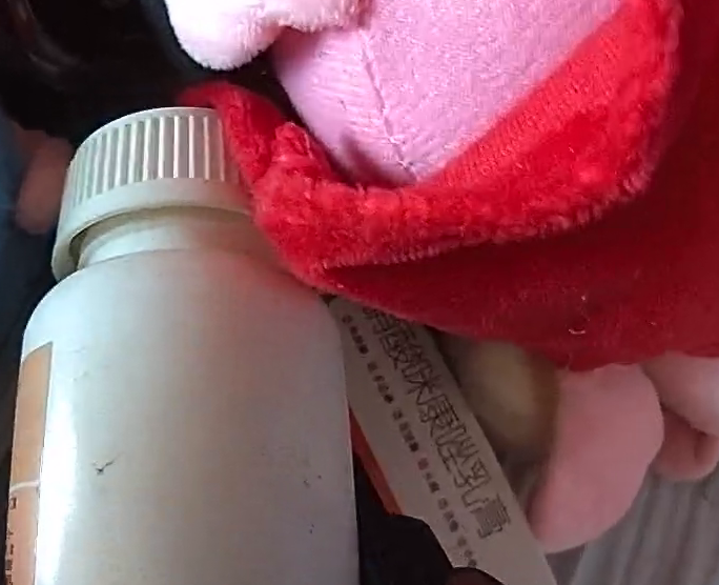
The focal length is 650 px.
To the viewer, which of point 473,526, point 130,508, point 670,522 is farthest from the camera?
point 670,522

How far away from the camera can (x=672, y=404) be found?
0.468 ft

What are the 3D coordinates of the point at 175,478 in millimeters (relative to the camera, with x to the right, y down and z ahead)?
(-20, 21, 67)

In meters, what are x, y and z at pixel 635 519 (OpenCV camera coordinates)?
(0.072, 0.055, 0.146)

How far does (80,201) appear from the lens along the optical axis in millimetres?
84

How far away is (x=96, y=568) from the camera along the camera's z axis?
0.204 ft

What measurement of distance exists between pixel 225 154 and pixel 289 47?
0.70 inches

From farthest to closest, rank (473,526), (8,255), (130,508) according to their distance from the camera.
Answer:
(473,526) > (8,255) > (130,508)

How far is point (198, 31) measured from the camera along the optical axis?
0.246ft

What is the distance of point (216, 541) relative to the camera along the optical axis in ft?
0.217

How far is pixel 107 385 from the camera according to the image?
7.0 cm

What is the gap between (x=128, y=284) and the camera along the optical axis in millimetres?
76

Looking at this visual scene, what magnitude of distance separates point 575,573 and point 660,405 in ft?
0.153

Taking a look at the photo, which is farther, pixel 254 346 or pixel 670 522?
pixel 670 522

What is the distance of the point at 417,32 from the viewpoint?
0.207ft

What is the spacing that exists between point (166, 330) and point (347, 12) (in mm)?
42

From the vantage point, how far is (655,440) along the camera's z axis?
5.48 inches

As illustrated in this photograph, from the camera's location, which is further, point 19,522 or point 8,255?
point 8,255

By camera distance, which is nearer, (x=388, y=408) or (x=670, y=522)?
(x=388, y=408)

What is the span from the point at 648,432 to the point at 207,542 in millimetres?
110

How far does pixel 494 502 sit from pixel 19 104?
0.115m

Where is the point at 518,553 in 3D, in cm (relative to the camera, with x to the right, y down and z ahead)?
(3.4, 5.1, 12.0)

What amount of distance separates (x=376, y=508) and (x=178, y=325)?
0.043 m
